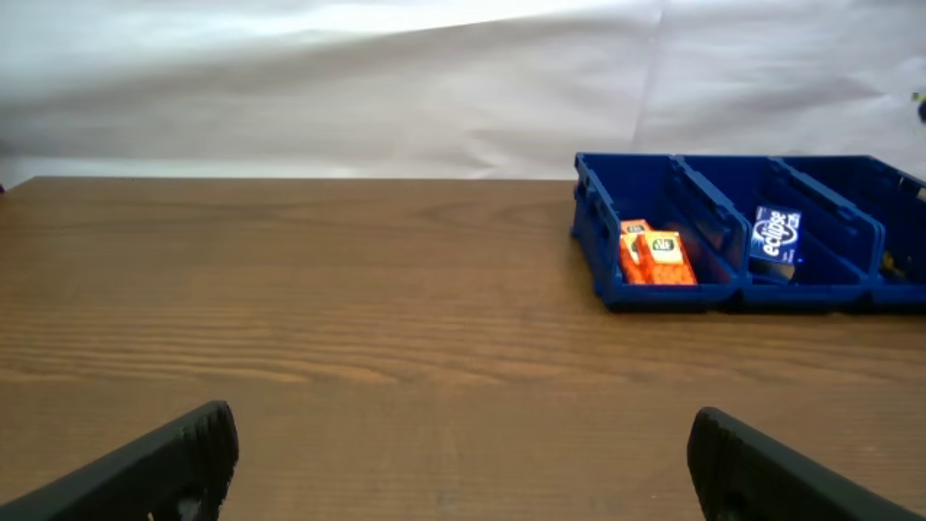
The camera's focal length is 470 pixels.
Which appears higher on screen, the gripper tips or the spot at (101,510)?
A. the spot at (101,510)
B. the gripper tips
B
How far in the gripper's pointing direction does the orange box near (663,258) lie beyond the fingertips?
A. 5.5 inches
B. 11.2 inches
B
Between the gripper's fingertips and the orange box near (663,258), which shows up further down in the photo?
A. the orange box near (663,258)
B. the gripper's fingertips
B
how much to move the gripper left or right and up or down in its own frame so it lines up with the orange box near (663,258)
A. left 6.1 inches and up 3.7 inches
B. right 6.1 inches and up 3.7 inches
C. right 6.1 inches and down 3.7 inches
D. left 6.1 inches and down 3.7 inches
C
